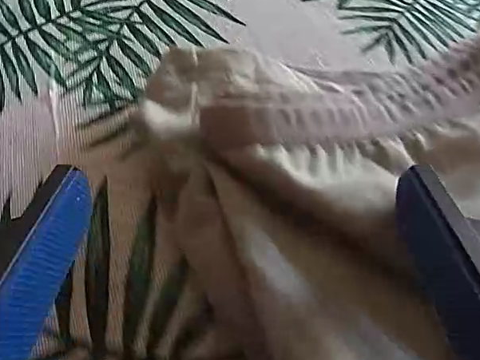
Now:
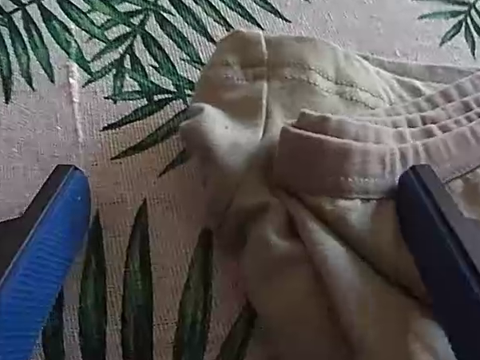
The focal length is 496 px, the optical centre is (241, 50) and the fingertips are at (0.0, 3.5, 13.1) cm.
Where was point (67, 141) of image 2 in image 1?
[47, 137]
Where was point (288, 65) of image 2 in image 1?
[213, 69]
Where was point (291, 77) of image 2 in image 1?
[214, 77]
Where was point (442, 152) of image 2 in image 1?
[354, 132]
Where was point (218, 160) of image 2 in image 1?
[156, 141]
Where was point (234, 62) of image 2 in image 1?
[172, 70]
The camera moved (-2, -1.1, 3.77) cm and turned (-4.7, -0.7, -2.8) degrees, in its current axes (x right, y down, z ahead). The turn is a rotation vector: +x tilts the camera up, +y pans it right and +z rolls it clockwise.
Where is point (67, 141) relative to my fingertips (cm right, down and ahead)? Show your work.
Match in image 1: (47, 137)
Lens distortion: noticeable, but triangulation still works here
Without the rotation = (47, 137) rotated by (4.7, 0.7, 2.8) degrees = (53, 86)
Parallax in y = 86 − 141 = -55 px
Pixels from centre = 86 − 50 = 36 px
Depth = (focal length × move down − pixels from centre × move ahead) / parallax = (496 × (-1.1) − 36 × 3.77) / (-55) = (-545.6 − 135.72) / (-55) = -681.32 / (-55) = 12.4 cm
Right of the camera ≈ -4.6 cm
Down from the camera ≈ 2.4 cm
From the fingertips = (right, down, depth) − fingertips = (-4.6, 2.4, 12.4) − (0.0, 3.5, 13.1) = (-4.6, -1.1, -0.7) cm
Between the fingers? maybe
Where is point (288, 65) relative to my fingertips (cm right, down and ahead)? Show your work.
Match in image 1: (213, 69)
Lens distortion: small
Without the rotation = (213, 69) rotated by (4.7, 0.7, 2.8) degrees = (219, 27)
Parallax in x = 219 − 288 = -69 px
Pixels from centre = 219 − 241 = -22 px
Depth = (focal length × move right − pixels from centre × move ahead) / parallax = (496 × (-2) − (-22) × 3.77) / (-69) = (-992 − (-82.94)) / (-69) = -909.06 / (-69) = 13.2 cm
Right of the camera = (x − centre x) × depth / focal length = (288 − 241) × 13.2 / 496 = 1.3 cm
Down from the camera = (y − centre y) × depth / focal length = (65 − 50) × 13.2 / 496 = 0.4 cm
From the fingertips = (right, down, depth) − fingertips = (1.3, 0.4, 13.2) − (0.0, 3.5, 13.1) = (1.3, -3.1, 0.1) cm
Between the fingers? no
